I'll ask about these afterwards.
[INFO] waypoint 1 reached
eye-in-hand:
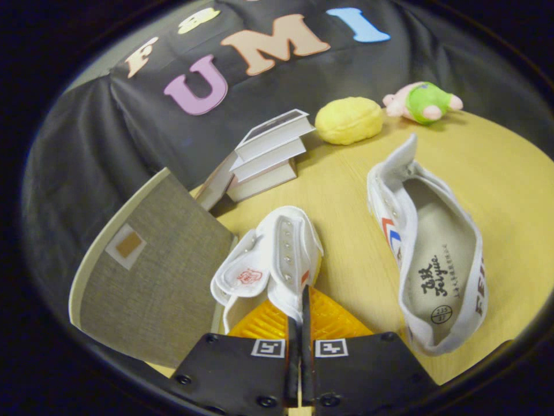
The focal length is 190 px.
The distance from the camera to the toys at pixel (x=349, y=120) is 0.336 m.
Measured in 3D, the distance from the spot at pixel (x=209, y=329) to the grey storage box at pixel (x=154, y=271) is 0.111 m.
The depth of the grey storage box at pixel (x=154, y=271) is 0.162 m.
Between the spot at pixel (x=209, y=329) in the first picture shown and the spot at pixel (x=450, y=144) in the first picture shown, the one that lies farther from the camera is the spot at pixel (x=450, y=144) in the first picture shown.
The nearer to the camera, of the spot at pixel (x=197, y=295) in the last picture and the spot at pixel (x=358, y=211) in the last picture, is the spot at pixel (x=197, y=295) in the last picture.
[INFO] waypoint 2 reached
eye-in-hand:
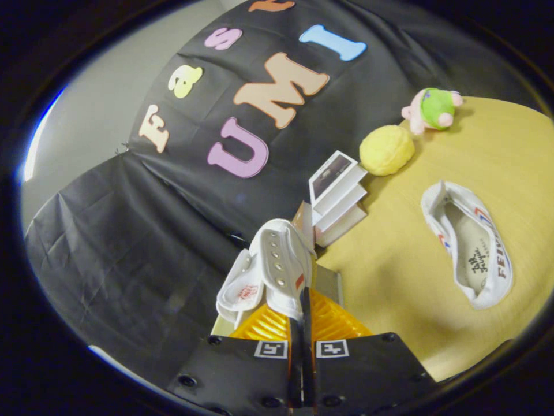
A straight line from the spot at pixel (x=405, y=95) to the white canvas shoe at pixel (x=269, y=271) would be 0.944 m long.
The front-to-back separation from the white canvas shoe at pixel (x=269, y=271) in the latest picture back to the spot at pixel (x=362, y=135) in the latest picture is 0.623 m.
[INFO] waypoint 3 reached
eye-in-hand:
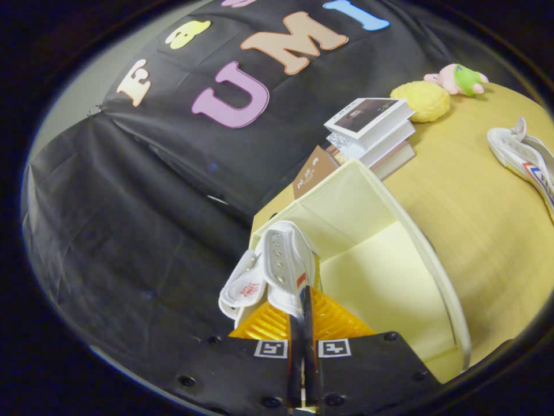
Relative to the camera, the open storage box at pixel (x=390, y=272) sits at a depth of 0.216 m.
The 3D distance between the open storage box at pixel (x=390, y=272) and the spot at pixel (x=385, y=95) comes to 0.829 m.
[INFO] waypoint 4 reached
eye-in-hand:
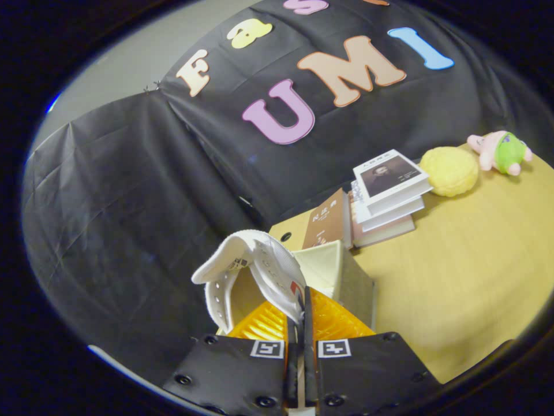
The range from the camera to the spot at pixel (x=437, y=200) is 0.380 m.
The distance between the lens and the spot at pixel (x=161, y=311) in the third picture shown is 0.502 m.
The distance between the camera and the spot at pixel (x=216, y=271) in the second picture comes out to 0.956 m.
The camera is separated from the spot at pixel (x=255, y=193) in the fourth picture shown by 1.111 m.
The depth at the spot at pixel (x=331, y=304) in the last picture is 0.107 m.
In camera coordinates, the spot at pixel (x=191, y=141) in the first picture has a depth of 0.853 m.
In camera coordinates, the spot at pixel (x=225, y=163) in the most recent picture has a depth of 1.059 m.
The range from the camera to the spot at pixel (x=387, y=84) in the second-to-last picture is 0.540 m.
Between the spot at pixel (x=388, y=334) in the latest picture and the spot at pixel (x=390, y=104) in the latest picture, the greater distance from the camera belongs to the spot at pixel (x=390, y=104) in the latest picture.
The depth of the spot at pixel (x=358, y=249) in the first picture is 0.191 m.
